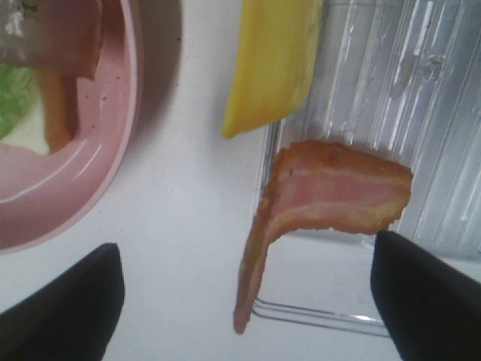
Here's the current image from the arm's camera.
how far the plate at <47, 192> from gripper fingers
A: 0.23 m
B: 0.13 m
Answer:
B
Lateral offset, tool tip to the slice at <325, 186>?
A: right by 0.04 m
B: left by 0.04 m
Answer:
A
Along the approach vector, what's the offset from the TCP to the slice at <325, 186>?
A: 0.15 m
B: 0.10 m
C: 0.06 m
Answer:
C
